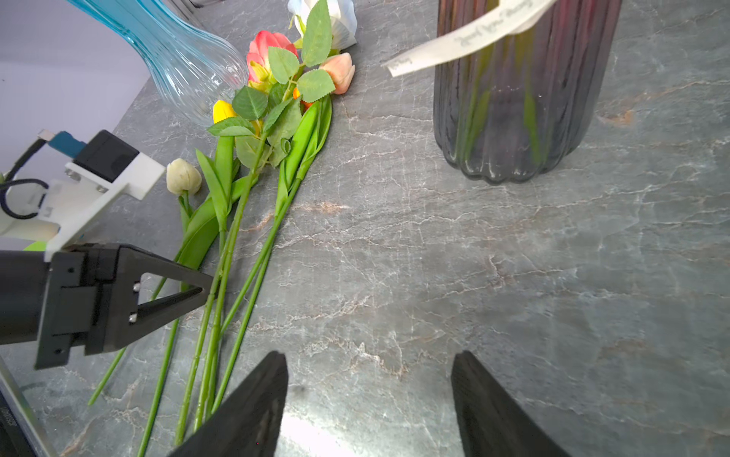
The camera sees the surface at (170, 325) at a depth of 26.8 cm.
Looking at the surface at (272, 312) and the surface at (532, 108), the camera sits closer to the surface at (532, 108).
From the camera's viewpoint, the farther of the surface at (96, 338) and the surface at (540, 109) is the surface at (96, 338).
The z-distance from the camera to the surface at (536, 120) is 14.7 cm.
Seen from the camera, the surface at (254, 308) lies at a depth of 23.9 cm.
A straight line from the surface at (170, 325) to the surface at (254, 308) would be 10.9 cm long.
